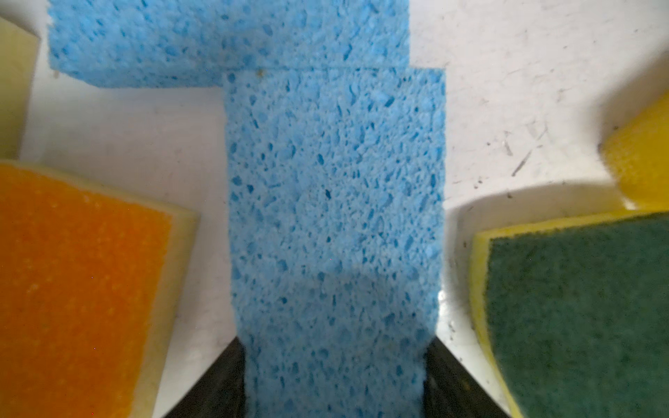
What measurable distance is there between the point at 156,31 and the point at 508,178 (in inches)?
4.69

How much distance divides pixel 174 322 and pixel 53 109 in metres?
0.083

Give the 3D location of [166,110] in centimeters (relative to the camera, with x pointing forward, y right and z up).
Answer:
(8.2, -5.8, 3.0)

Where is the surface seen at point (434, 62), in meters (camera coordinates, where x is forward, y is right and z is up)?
(0.079, 0.034, 0.044)

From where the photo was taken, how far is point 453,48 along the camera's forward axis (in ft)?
0.257

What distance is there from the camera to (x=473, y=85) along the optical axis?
0.259 feet

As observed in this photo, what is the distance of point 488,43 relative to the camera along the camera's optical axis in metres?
0.078

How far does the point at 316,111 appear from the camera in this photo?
0.070 meters

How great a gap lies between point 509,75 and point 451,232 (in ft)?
0.173

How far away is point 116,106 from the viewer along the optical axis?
82 millimetres

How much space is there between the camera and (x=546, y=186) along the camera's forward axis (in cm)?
8.1

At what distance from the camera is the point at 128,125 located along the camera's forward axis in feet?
0.272

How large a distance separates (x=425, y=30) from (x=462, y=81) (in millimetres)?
20

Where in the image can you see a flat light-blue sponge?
[333,199]

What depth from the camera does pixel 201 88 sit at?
0.081 m
